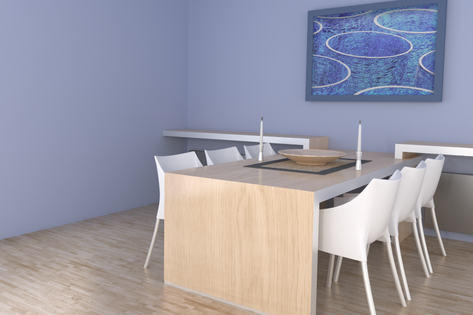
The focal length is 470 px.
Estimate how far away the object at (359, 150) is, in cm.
318.8
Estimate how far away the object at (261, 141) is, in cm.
364.7
